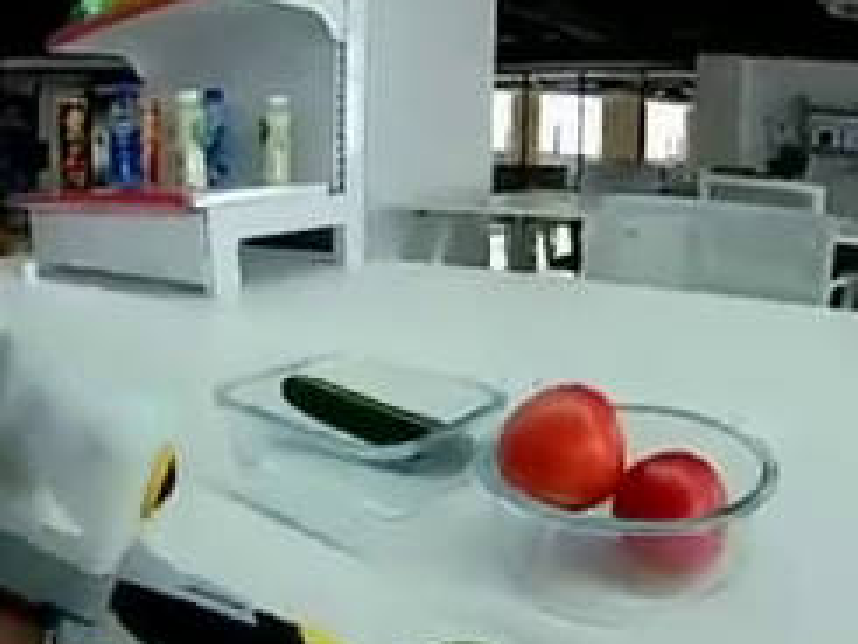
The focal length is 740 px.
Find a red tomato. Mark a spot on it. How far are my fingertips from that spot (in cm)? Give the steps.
Where the fingertips would meet: at (581, 626), depth: about 12.8 cm
Red tomato: at (565, 435), depth: about 38.9 cm
Ahead = object depth - fingertip depth = 38.9 - 12.8 = 26.1 cm
Right of the fingertips: about 1.3 cm
Down from the fingertips: about 0.3 cm
Straight-line distance = sqrt(ahead^2 + right^2 + down^2) = sqrt(26.1^2 + 1.3^2 + 0.3^2) = 26.1 cm
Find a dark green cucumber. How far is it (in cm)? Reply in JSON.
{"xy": [372, 418], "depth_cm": 53.4}
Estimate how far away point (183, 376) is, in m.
0.736
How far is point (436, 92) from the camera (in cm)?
337.3
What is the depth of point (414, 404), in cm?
55.9
